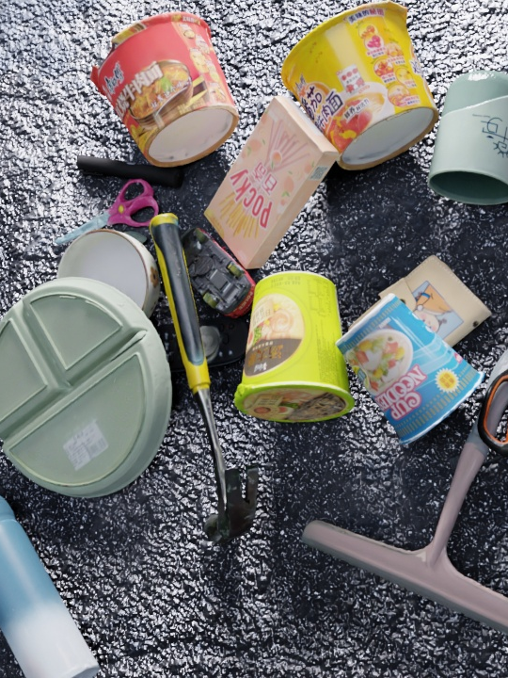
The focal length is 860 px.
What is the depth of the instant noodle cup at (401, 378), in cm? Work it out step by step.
Opposite edges: (360, 317), (448, 415)
Actual span across the line of sight ~ 11.8 cm
Apparent span = sqrt((448 - 360)**2 + (415 - 317)**2) = 132 px
Depth = focal length * actual span / apparent span = 860 * 11.8 / 132 = 76.9 cm
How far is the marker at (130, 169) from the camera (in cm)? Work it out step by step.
Opposite edges: (76, 165), (183, 179)
Actual span across the line of sight ~ 12.0 cm
Apparent span = sqrt((183 - 76)**2 + (179 - 165)**2) = 108 px
Depth = focal length * actual span / apparent span = 860 * 12.0 / 108 = 95.6 cm
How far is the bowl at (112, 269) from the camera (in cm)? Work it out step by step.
Opposite edges: (65, 249), (160, 291)
Actual span across the line of sight ~ 10.9 cm
Apparent span = sqrt((160 - 65)**2 + (291 - 249)**2) = 104 px
Depth = focal length * actual span / apparent span = 860 * 10.9 / 104 = 90.1 cm
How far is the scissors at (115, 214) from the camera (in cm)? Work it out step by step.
Opposite edges: (60, 246), (143, 179)
Actual span across the line of sight ~ 11.9 cm
Apparent span = sqrt((143 - 60)**2 + (246 - 179)**2) = 107 px
Depth = focal length * actual span / apparent span = 860 * 11.9 / 107 = 95.6 cm
